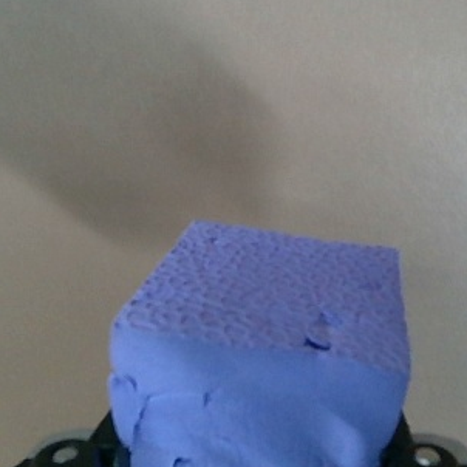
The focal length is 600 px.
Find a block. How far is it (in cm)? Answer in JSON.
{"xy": [259, 348], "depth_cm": 11.5}
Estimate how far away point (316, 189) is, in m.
0.248
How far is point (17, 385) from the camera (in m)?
0.274
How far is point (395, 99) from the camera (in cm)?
23.7
